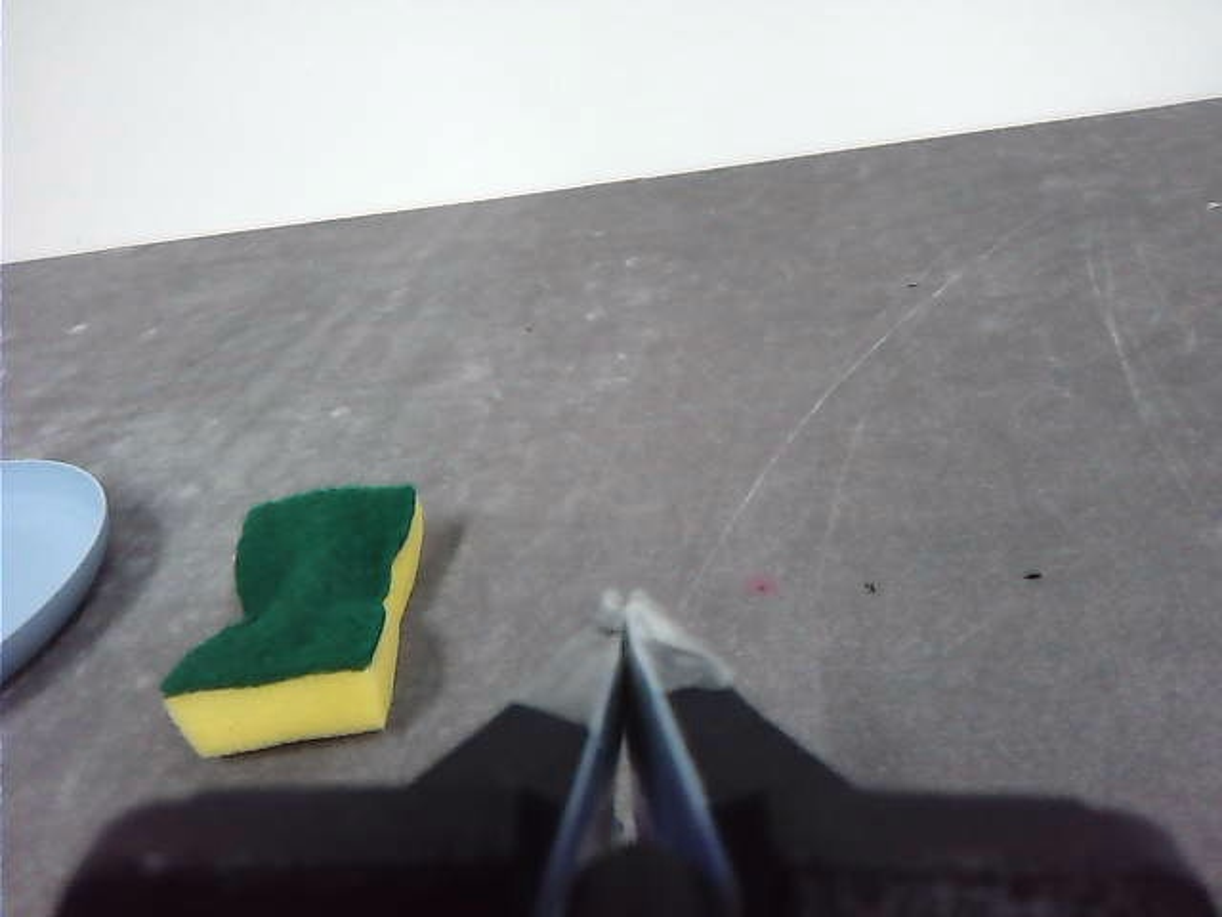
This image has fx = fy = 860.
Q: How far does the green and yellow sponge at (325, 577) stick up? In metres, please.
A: 0.038
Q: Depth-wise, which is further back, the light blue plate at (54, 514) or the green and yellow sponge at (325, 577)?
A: light blue plate
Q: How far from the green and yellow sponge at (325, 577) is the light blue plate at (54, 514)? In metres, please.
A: 0.200
